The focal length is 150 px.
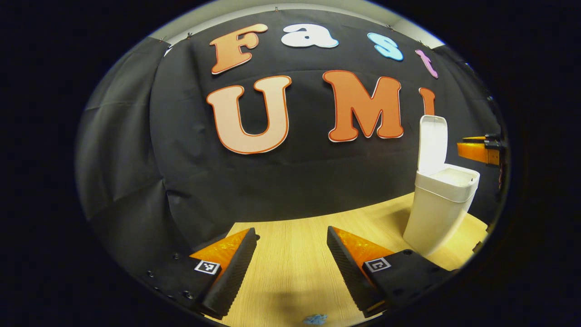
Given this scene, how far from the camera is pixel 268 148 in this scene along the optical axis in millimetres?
508

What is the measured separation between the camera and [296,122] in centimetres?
48.5

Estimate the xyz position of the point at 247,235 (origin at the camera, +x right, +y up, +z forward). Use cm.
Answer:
(-4.2, -7.6, 12.4)

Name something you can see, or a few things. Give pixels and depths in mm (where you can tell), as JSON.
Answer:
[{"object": "wall cloth", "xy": [136, 159]}, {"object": "small blue scrap", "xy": [315, 319]}, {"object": "table", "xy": [295, 254], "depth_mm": 427}, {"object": "bin", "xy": [437, 213]}]

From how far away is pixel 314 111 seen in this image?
18.42 inches

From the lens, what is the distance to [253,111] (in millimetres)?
471

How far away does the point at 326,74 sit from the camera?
410mm

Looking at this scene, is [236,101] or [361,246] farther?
[236,101]

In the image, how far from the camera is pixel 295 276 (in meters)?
0.314

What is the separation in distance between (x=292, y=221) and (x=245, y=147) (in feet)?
1.338

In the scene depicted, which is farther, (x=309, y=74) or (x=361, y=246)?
(x=309, y=74)

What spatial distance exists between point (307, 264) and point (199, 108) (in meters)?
0.775

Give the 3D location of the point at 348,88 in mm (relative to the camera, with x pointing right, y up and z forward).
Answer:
(210, 324, 425)

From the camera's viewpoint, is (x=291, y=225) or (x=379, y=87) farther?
(x=291, y=225)

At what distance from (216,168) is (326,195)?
0.473 m

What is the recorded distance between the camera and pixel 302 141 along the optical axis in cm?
50.7

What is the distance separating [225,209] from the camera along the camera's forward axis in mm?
596

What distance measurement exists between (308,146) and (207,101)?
0.453 meters
